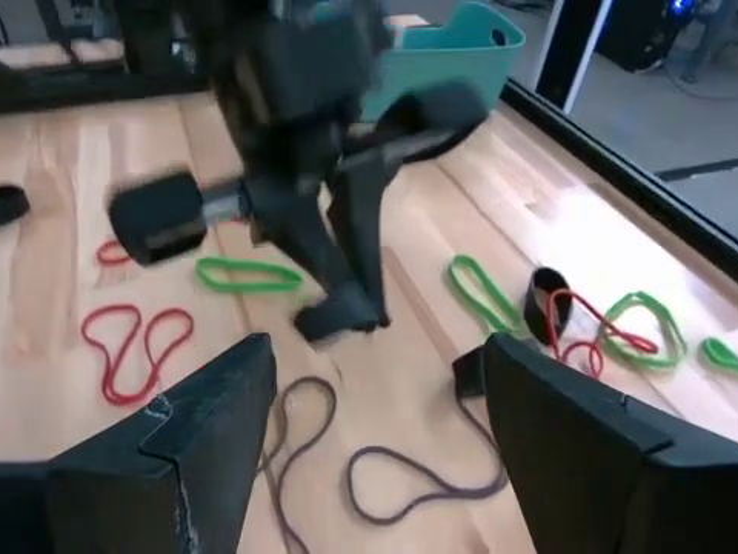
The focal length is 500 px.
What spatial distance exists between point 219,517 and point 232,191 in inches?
7.37

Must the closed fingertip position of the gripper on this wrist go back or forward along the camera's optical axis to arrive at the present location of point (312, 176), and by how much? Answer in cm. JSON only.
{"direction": "forward", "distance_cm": 12.3}

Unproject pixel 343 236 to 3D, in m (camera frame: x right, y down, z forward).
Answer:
(-0.013, -0.020, 0.249)

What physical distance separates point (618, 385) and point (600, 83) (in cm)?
280.9

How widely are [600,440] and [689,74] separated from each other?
3.40 metres

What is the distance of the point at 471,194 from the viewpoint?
0.43 metres

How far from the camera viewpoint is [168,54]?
50.9 cm

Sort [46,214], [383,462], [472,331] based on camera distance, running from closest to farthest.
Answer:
[383,462], [472,331], [46,214]

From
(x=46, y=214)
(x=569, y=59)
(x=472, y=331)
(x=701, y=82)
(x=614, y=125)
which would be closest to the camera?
(x=472, y=331)

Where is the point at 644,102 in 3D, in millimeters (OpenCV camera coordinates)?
(1358, -862, 2531)

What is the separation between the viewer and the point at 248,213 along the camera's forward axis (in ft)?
0.78

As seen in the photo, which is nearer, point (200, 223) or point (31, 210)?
point (200, 223)

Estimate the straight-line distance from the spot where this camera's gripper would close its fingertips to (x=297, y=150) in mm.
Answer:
143

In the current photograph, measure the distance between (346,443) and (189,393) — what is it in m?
0.20

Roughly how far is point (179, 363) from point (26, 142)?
31.6cm

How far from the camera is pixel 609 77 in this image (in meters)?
2.73

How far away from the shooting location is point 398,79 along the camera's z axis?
1.547 feet

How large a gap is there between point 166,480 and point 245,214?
19.7 cm

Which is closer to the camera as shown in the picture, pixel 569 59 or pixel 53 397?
pixel 53 397

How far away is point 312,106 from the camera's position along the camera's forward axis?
19.5cm

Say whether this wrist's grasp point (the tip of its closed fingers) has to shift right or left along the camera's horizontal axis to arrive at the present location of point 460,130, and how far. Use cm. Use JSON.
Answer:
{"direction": "right", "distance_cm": 4.1}

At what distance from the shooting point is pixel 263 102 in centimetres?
19.6

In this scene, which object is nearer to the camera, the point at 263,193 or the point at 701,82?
the point at 263,193

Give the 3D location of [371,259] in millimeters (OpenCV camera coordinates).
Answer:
(1, -9, 242)

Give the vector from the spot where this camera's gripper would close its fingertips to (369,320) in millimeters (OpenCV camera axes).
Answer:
(-4, 2, 122)

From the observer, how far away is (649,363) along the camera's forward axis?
314 mm

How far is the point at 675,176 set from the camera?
204.6cm
